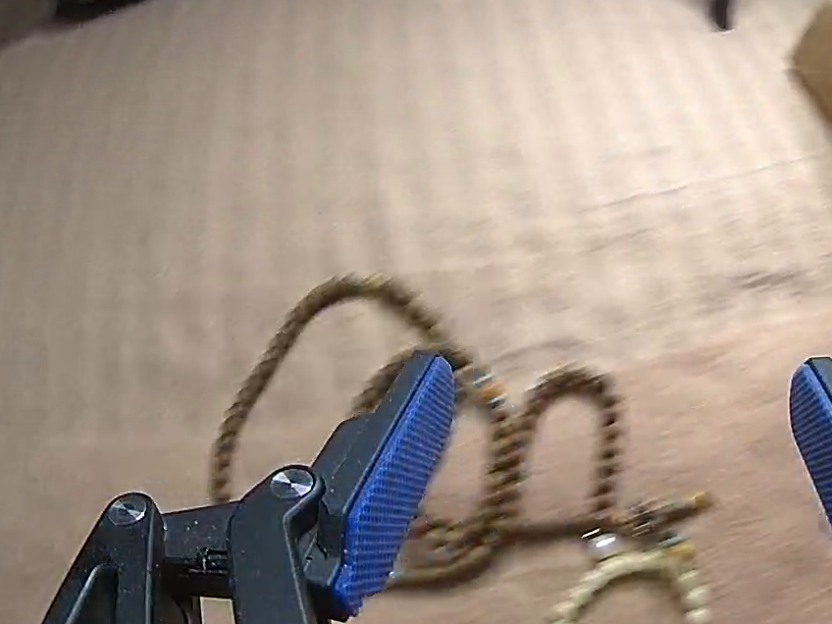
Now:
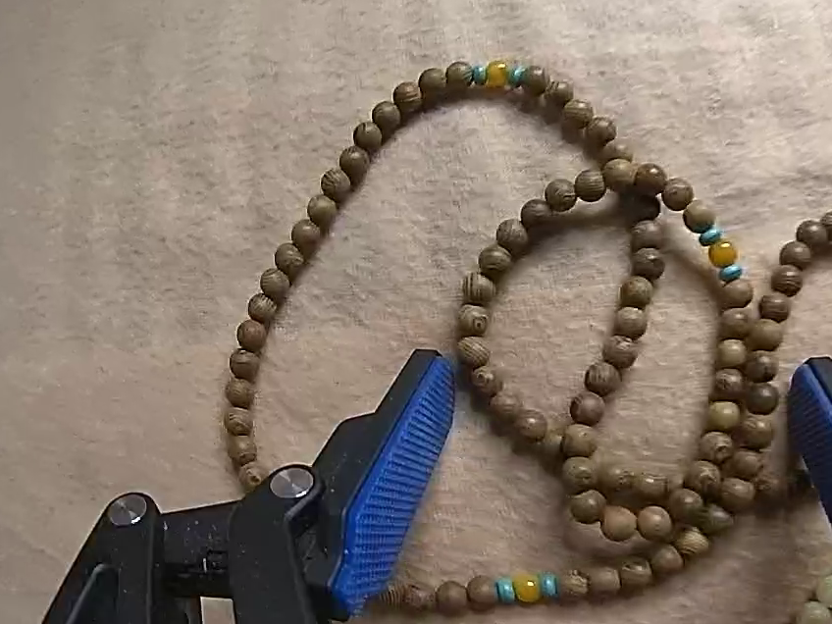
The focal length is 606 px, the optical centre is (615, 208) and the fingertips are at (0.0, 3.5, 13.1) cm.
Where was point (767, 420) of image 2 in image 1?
[521, 484]
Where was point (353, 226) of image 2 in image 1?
[290, 366]
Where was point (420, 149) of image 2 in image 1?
[328, 325]
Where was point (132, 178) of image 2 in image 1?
[148, 327]
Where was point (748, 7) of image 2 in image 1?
[531, 232]
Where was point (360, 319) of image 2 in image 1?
[294, 420]
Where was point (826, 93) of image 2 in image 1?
[575, 289]
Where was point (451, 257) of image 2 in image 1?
[346, 385]
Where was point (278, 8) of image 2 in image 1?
[239, 227]
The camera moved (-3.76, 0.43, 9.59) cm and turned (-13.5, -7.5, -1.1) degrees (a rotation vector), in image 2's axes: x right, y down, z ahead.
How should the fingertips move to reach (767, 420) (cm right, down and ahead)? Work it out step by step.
Same point in image 1: (521, 484)
Lens distortion: too large to triangulate
Estimated depth: about 11.5 cm
Right of the camera: about 3.1 cm
Down from the camera: about 4.3 cm
Offset = (right, down, depth) - fingertips = (3.1, 4.3, 11.5) - (0.0, 3.5, 13.1) = (3.1, 0.8, -1.6) cm
Would the fingertips close on that exact spot? maybe
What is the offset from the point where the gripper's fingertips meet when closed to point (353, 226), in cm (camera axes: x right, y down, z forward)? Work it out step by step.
Same point in image 1: (290, 366)
Lens distortion: too large to triangulate
Estimated depth: about 12.3 cm
Right of the camera: about -5.7 cm
Down from the camera: about 0.4 cm
Offset = (right, down, depth) - fingertips = (-5.7, 0.4, 12.3) - (0.0, 3.5, 13.1) = (-5.7, -3.1, -0.8) cm
Would the fingertips close on that exact spot? no
